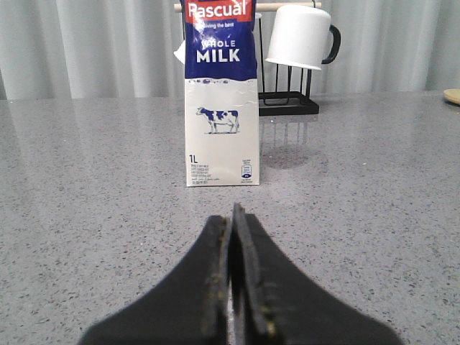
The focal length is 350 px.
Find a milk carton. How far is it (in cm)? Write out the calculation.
Location: (221, 65)
Edge pixels: (185, 93), (257, 91)
Size in pixels = √((257 − 185)² + (93 − 91)²) = 72 px
Physical size ≈ 6.4 cm
Depth = focal length × physical size / size in pixels = 350 × 6.4 / 72 = 31.1 cm
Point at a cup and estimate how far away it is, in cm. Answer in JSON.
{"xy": [302, 28], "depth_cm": 53.3}
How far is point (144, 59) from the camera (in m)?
0.739
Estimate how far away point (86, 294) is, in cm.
22.2
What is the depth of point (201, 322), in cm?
6.0
